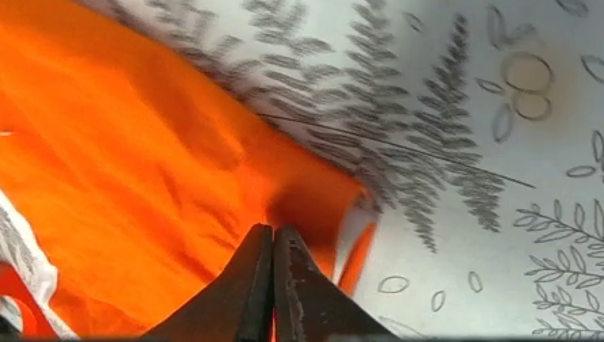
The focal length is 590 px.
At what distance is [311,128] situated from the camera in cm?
15.0

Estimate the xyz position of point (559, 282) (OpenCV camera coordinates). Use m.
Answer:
(0.056, 0.024, 0.130)

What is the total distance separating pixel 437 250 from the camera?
0.147 metres

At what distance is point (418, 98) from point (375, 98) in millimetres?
11

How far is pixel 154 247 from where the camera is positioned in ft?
0.687

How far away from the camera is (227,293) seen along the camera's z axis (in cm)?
9.6

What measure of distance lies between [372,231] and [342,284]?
24mm

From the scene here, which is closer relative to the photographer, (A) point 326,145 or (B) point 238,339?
(B) point 238,339

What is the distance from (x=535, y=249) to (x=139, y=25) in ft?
0.402

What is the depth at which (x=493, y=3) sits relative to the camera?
105mm

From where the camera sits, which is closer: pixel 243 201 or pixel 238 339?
pixel 238 339

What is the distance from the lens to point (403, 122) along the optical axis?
132 millimetres

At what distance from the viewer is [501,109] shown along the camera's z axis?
11.5cm

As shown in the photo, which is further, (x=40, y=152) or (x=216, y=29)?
(x=40, y=152)

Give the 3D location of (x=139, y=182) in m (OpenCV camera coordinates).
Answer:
(-0.054, 0.004, 0.191)

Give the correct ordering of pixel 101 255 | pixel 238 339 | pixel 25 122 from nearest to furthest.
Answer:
pixel 238 339 < pixel 25 122 < pixel 101 255

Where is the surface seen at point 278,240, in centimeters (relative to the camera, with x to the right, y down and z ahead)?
(-0.5, 1.5, 12.9)

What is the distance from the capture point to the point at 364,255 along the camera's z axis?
164mm

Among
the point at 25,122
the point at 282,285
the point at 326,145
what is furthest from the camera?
the point at 25,122

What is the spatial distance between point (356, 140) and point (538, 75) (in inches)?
1.87

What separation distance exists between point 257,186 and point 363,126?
0.107 feet

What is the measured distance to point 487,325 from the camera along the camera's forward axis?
5.90 inches

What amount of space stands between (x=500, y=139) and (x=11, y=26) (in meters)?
0.149
